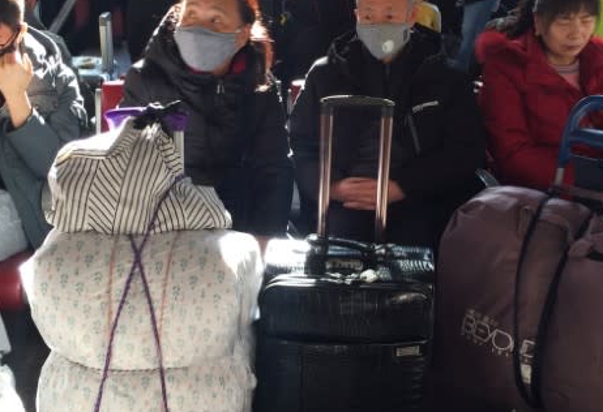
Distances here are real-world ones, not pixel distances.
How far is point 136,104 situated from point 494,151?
1.20m

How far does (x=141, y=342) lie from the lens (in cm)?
187

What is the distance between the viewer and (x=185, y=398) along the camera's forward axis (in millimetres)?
1906

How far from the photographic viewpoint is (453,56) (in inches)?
232

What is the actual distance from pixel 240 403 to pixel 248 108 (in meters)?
1.11

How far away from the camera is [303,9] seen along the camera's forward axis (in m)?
4.97

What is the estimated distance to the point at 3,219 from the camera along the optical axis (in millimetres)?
2583

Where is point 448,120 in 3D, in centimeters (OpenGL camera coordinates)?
(48, 28, -286)

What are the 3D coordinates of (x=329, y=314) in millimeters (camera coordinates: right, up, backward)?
(64, -250, -2011)

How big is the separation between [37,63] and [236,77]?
2.01 feet

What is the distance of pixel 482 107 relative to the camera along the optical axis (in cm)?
302

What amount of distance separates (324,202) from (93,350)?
71cm

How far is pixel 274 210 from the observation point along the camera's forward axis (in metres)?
2.81

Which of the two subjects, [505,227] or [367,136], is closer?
[505,227]

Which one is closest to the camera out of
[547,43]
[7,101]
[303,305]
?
[303,305]

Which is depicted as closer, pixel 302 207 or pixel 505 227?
pixel 505 227

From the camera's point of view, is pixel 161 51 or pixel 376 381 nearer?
pixel 376 381

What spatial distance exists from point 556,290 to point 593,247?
0.14 m

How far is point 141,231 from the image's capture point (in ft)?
6.30

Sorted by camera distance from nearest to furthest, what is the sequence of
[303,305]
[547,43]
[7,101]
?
1. [303,305]
2. [7,101]
3. [547,43]

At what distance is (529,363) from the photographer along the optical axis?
226cm

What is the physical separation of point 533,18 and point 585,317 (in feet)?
4.48

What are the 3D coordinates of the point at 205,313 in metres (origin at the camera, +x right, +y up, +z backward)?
(-0.20, -0.23, -1.87)
